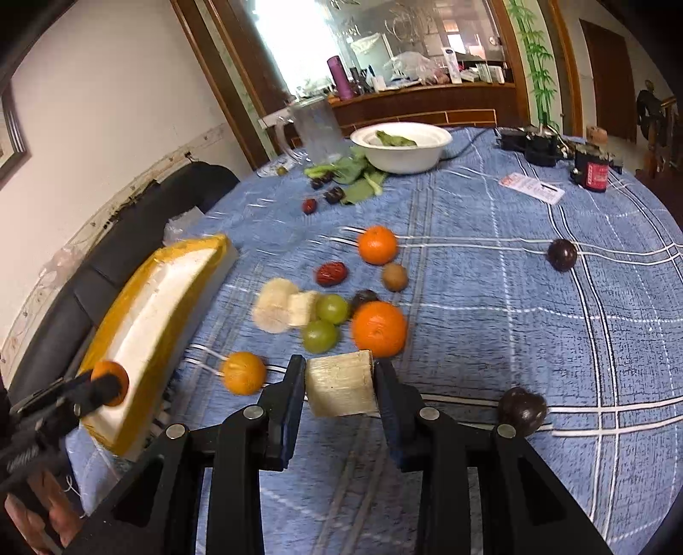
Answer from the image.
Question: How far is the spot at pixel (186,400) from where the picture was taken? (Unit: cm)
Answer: Looks like 18.2 centimeters.

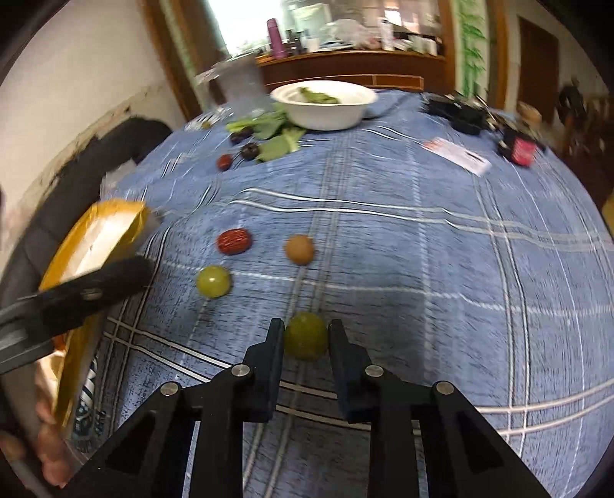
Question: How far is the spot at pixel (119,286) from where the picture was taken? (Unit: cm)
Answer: Looks like 8.3 centimeters.

